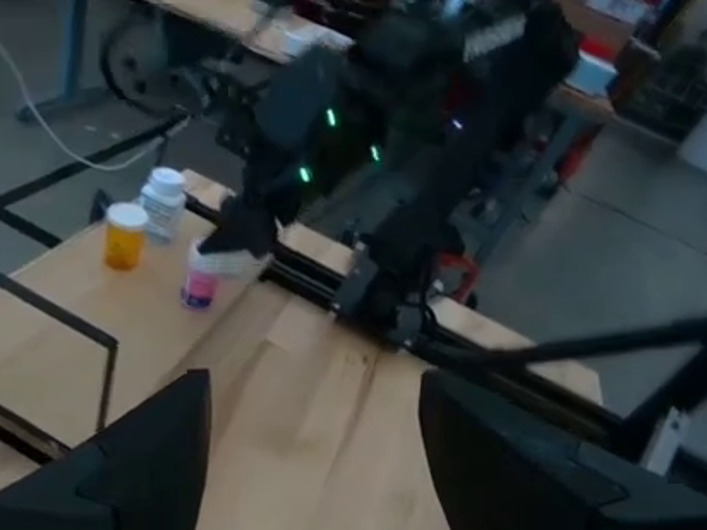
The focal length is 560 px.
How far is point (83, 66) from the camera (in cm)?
326.4
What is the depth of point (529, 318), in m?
2.631
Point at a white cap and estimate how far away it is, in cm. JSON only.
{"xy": [126, 215], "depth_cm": 61.6}
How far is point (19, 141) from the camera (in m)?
2.543
